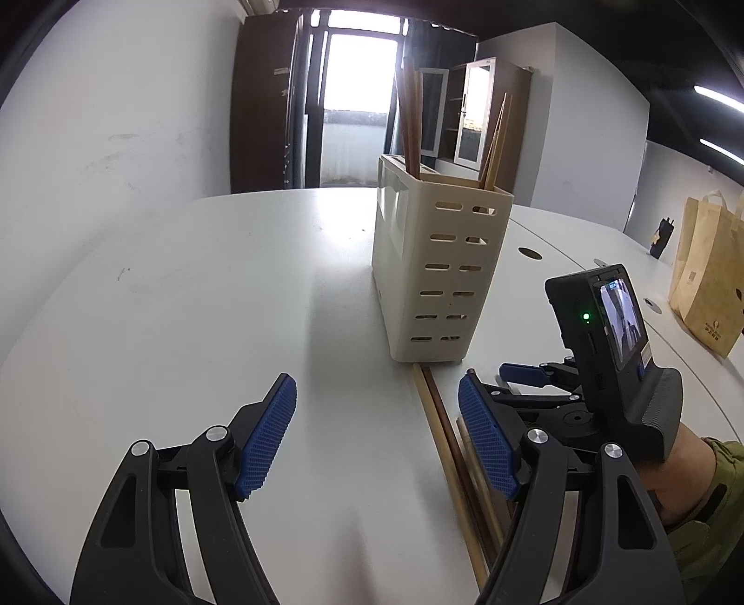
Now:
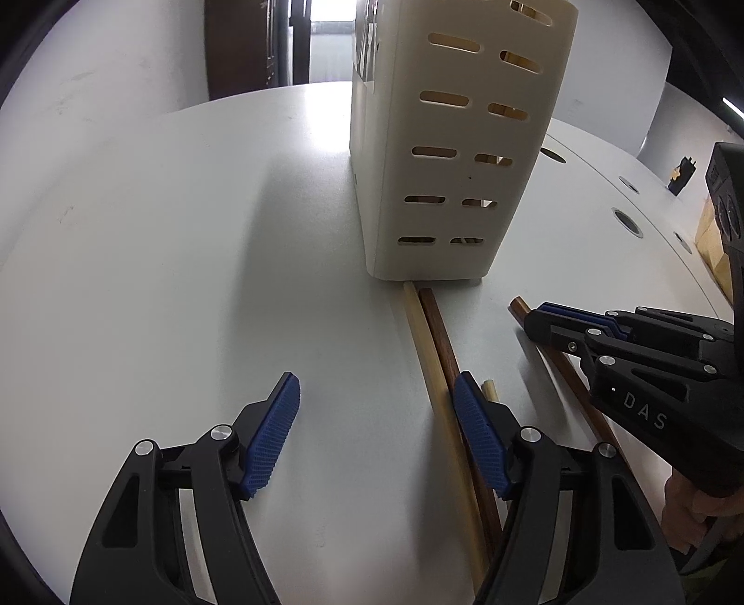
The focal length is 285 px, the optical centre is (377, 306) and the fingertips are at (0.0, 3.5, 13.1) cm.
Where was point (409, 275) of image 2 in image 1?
[417, 359]
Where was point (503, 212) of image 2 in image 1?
[471, 320]
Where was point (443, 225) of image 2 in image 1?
[436, 330]
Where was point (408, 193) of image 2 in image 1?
[417, 314]
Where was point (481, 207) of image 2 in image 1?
[458, 319]
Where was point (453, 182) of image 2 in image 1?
[441, 306]
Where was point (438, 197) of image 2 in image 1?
[433, 315]
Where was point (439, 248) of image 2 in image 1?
[434, 343]
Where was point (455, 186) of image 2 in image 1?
[442, 309]
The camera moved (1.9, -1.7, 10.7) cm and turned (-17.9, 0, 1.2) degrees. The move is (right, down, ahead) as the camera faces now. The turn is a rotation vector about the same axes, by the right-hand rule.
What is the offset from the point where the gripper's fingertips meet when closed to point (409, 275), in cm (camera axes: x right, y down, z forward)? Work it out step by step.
Same point in image 1: (417, 359)
Lens distortion: small
With the camera's turn undone = (417, 359) rotated by (17.9, 0, -1.2) degrees = (417, 268)
Disparity in x = 417 - 409 = 8 px, too small to triangulate
Depth ~ 15.7 cm
Right of the camera = (x - centre x) * depth / focal length = (409 - 377) * 15.7 / 285 = 1.8 cm
Down from the camera = (y - centre y) * depth / focal length = (275 - 306) * 15.7 / 285 = -1.7 cm
Offset = (right, down, depth) - fingertips = (1.8, -1.7, 15.7) - (0.0, 3.5, 13.1) = (1.8, -5.2, 2.6) cm
Between the fingers? no
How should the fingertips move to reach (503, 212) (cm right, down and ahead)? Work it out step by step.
Same point in image 1: (471, 320)
Lens distortion: too large to triangulate
Depth ~ 12.8 cm
Right of the camera ~ 6.4 cm
Down from the camera ~ -4.7 cm
Offset = (right, down, depth) - fingertips = (6.4, -4.7, 12.8) - (0.0, 3.5, 13.1) = (6.4, -8.2, -0.3) cm
Between the fingers? no
